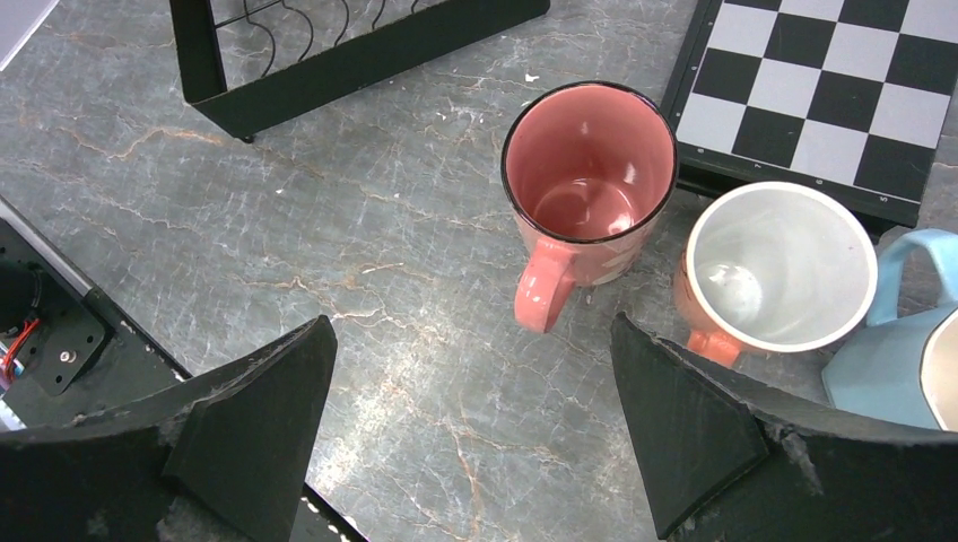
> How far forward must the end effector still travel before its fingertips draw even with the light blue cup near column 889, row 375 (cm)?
It's 2.1cm.
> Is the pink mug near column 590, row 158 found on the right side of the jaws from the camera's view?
Yes
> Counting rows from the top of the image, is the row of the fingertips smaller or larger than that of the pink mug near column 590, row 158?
The row number is larger for the fingertips.
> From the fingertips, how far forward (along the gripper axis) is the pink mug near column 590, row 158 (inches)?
That'd be 7.0in.
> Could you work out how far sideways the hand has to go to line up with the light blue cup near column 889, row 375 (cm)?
18.8cm to the right, approximately.
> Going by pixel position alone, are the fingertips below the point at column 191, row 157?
Yes.
